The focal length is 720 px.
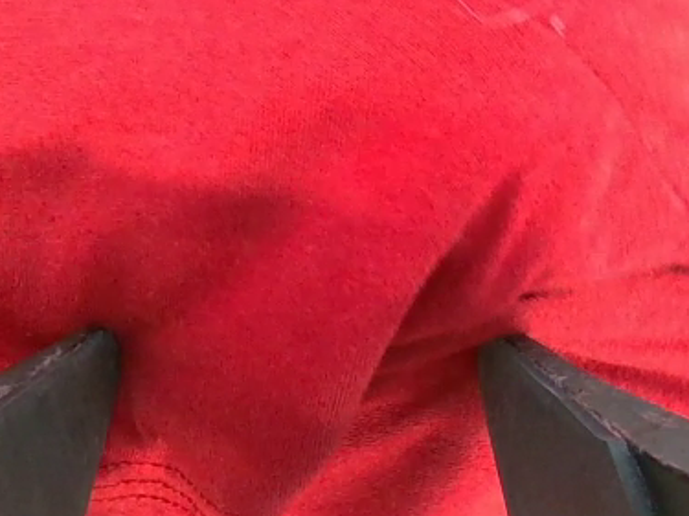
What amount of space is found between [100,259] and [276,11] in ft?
0.176

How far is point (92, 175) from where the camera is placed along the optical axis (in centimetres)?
12.3

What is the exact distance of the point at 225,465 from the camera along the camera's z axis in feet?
0.462

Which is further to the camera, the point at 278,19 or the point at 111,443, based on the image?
the point at 111,443

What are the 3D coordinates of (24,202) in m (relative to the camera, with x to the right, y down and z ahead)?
(-0.056, -0.010, 0.124)

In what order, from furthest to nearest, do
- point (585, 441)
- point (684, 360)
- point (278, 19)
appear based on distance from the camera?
point (684, 360) → point (278, 19) → point (585, 441)

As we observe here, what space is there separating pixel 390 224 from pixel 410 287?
0.012 metres

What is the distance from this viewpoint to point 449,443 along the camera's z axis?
0.493ft

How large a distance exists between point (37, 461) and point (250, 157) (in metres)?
0.061

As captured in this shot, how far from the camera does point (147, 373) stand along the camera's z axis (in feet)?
0.453

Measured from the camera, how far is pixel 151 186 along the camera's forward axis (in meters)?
0.124

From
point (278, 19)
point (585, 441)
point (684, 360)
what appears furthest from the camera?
point (684, 360)

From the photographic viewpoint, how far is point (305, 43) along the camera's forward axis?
0.122 metres

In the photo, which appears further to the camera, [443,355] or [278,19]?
[443,355]

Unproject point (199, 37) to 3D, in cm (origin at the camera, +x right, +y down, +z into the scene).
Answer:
(-2.5, -3.7, 12.1)

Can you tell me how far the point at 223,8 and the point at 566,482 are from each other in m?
0.092

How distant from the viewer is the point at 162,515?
146mm

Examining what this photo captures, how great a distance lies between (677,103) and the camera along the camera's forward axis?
0.420ft

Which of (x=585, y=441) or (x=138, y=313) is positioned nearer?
(x=585, y=441)

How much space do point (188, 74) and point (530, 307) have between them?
7.5 cm

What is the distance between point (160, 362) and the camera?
137 mm

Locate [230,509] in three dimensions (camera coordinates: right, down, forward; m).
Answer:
(-0.023, 0.051, 0.146)
